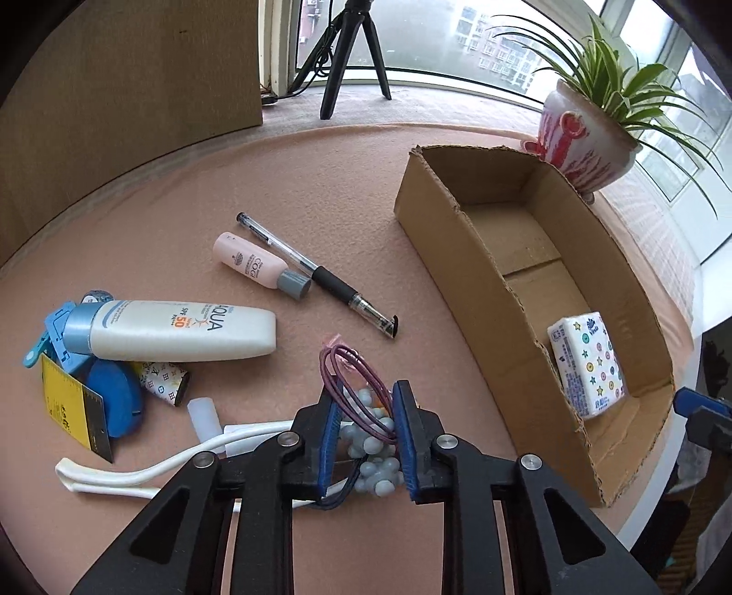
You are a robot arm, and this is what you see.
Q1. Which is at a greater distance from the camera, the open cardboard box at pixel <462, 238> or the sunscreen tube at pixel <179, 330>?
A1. the open cardboard box

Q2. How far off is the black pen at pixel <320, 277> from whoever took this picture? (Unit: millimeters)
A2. about 176 millimetres

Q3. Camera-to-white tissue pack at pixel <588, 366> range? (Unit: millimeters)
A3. about 146 millimetres

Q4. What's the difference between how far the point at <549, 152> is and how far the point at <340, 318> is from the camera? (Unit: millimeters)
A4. about 115 millimetres

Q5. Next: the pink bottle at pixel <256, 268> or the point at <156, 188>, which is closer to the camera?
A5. the pink bottle at pixel <256, 268>

